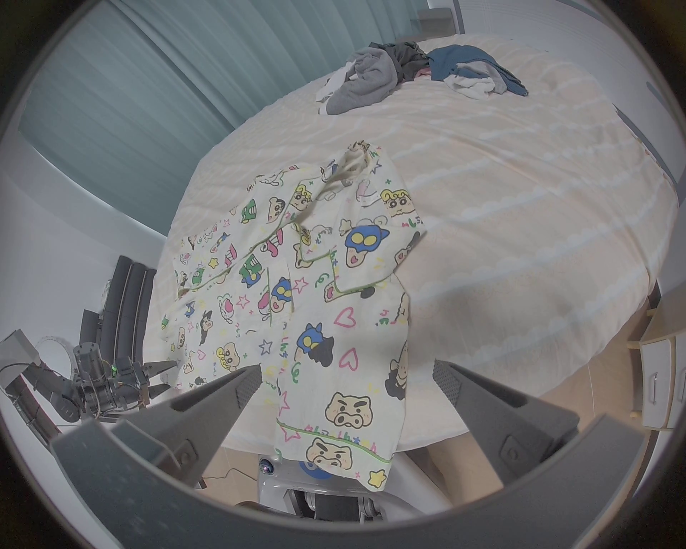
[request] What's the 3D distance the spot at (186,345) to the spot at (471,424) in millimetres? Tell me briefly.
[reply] About 455 millimetres.
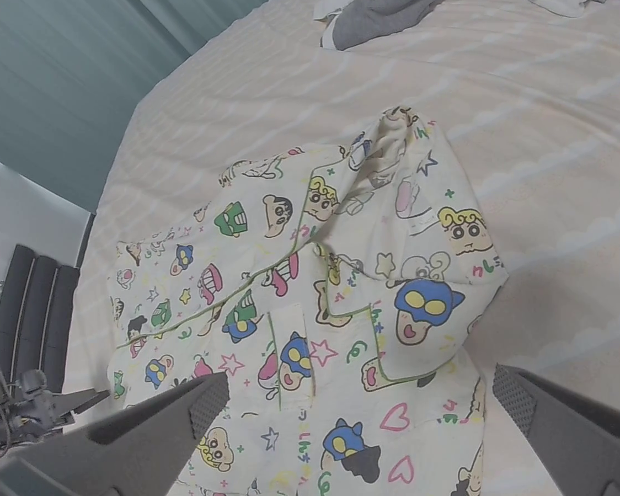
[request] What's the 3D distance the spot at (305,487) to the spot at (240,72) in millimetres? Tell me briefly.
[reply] About 764 millimetres.
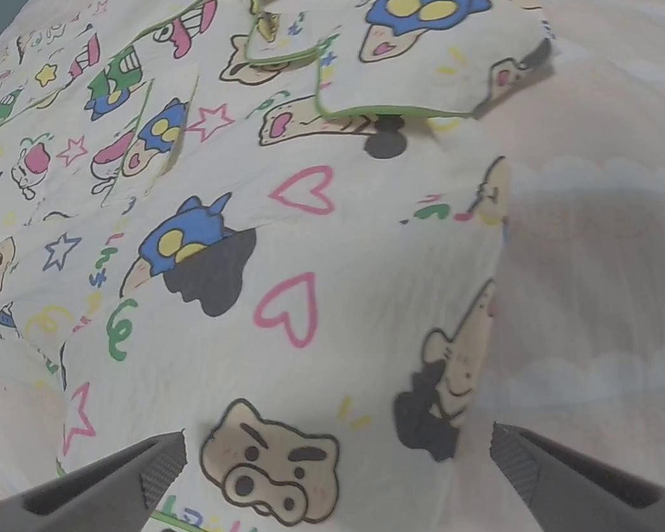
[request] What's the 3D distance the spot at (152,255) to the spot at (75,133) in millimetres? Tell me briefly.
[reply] About 148 millimetres.
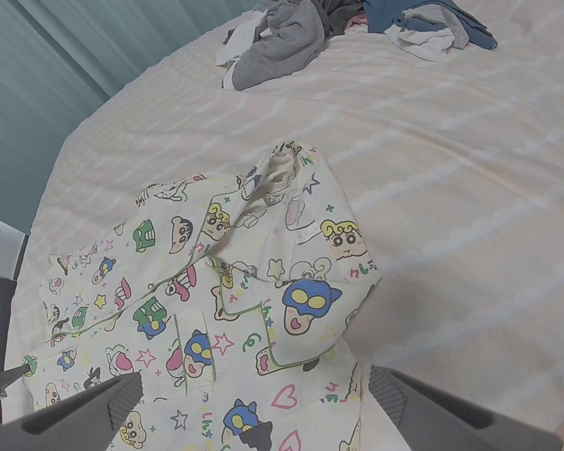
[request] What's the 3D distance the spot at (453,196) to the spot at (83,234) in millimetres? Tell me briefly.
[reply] About 639 millimetres.
